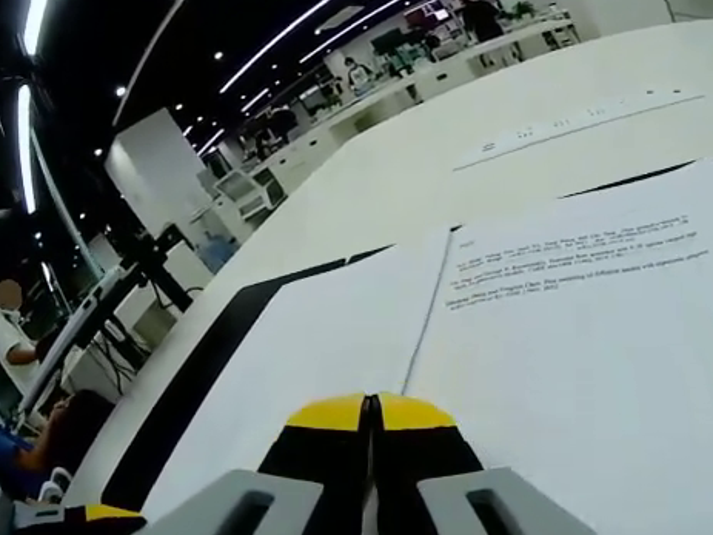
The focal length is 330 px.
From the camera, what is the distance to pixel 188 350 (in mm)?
343

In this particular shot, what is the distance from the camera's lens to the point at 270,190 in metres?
3.035

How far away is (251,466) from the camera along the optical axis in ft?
0.465

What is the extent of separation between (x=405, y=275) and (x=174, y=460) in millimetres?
216

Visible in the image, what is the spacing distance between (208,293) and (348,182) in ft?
0.951

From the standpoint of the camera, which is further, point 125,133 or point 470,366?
point 125,133

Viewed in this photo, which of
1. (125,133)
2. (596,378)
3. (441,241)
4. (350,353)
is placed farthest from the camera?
(125,133)

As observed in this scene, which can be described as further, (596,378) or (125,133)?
(125,133)

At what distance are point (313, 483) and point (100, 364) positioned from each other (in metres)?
1.733

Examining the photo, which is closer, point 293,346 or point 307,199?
point 293,346

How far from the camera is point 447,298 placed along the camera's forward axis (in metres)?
0.159

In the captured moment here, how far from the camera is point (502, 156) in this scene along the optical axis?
0.272 meters

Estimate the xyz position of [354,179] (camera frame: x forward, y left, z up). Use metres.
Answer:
(0.505, 0.003, 0.140)

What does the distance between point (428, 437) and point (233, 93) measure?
6.396m

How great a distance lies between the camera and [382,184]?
1.319ft

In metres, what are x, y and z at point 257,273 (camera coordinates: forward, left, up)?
(0.404, 0.126, -0.008)

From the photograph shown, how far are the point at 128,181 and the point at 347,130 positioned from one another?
3.478 m

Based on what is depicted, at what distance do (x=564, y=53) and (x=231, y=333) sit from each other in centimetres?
84.6

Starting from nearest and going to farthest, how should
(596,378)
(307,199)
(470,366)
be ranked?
1. (596,378)
2. (470,366)
3. (307,199)

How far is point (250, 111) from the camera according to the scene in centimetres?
535.2

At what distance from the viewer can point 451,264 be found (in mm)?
178

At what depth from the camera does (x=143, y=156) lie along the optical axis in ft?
12.163

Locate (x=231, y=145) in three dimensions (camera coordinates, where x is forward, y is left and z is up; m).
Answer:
(5.236, 2.248, 2.161)
